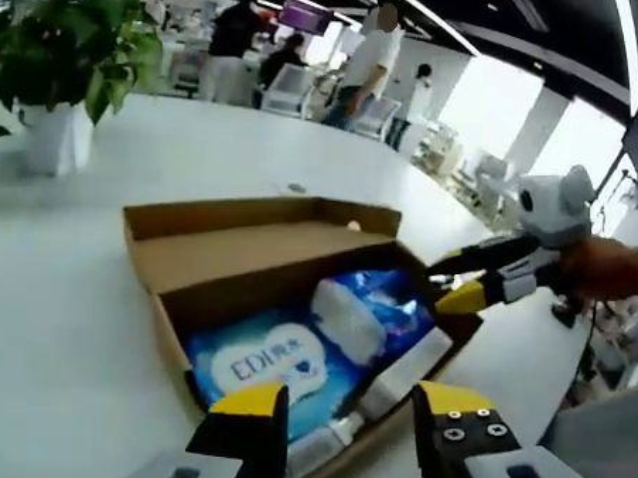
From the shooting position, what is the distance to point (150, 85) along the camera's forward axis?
1.376ft

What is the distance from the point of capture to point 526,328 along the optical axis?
47.8 centimetres

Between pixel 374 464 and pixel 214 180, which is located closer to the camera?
pixel 374 464

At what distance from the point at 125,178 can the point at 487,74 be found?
6.016 metres

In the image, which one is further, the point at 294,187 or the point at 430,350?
the point at 294,187

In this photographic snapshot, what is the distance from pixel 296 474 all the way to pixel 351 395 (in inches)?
3.73

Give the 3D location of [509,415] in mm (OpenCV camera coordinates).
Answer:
(251, 237, 290)

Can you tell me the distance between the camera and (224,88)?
8.184 feet

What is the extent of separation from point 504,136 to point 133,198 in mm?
5382

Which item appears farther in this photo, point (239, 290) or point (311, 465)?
point (239, 290)

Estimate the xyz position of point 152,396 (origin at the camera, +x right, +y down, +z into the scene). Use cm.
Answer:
(-14.4, 12.6, 19.6)

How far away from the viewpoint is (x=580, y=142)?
3.151 metres

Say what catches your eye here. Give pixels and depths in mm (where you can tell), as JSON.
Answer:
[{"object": "potted plant", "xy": [64, 65]}, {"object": "brown cardboard shoe box", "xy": [262, 262], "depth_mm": 259}, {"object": "small white carton", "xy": [389, 375], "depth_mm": 225}]

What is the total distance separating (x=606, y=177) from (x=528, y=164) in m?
4.039

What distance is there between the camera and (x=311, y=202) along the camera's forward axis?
465 mm

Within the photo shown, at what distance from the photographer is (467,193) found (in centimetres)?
387.6

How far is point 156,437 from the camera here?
169 millimetres

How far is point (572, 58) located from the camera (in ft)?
7.639
